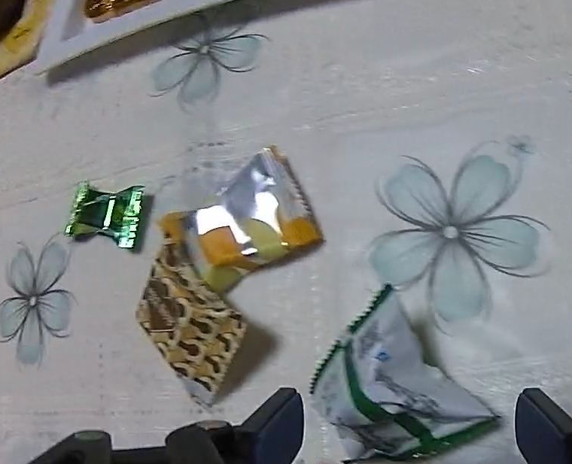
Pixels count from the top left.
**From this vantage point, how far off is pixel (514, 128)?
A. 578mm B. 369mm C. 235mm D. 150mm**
C. 235mm

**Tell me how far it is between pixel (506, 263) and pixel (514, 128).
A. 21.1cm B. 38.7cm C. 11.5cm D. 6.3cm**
D. 6.3cm

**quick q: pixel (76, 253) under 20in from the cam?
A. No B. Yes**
B. Yes

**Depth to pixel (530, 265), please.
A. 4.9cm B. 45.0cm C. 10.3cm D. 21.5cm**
D. 21.5cm

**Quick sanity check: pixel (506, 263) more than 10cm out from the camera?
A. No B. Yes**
B. Yes

